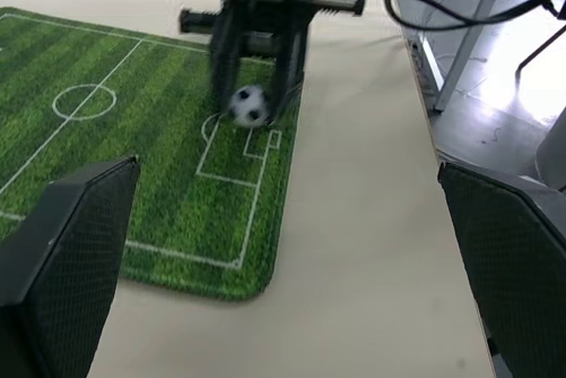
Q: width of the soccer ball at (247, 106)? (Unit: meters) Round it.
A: The span of the soccer ball at (247, 106) from edge to edge is 0.02 m.
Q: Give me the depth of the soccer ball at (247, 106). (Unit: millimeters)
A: Along the camera's viewing axis, the soccer ball at (247, 106) is 232 mm out.
